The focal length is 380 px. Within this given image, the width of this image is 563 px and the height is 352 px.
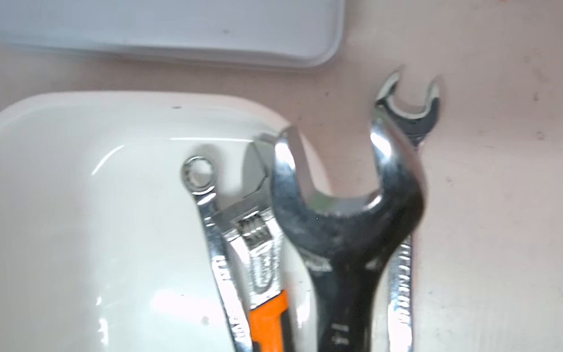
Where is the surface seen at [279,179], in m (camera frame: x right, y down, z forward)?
(0.000, 0.001, 0.085)

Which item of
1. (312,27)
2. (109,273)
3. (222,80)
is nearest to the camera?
(312,27)

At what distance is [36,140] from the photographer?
8.41 inches

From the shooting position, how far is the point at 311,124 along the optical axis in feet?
0.747

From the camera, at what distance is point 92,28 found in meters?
0.222

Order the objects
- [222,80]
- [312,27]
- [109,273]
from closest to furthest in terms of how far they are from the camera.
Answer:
1. [312,27]
2. [222,80]
3. [109,273]

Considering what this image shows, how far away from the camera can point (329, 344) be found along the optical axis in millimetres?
86

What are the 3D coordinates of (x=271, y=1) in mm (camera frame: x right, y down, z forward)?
(-3, -84, 201)

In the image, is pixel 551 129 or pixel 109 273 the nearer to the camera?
pixel 551 129

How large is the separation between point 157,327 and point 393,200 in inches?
8.77

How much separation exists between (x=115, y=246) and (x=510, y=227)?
24.5 centimetres

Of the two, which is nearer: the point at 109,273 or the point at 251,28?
the point at 251,28

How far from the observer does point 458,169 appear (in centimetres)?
21.2

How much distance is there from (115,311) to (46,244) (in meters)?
0.058

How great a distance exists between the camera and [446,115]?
0.211 m

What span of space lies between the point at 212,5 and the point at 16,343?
0.186 metres

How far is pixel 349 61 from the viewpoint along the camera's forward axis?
22.0 cm

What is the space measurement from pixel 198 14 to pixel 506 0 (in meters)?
0.171

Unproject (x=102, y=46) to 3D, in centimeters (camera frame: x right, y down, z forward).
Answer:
(-9.3, -6.5, 22.7)

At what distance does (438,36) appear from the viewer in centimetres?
20.8

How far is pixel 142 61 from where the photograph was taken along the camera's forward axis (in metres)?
0.245

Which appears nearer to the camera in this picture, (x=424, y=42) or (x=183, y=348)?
(x=424, y=42)

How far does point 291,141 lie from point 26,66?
9.28 inches
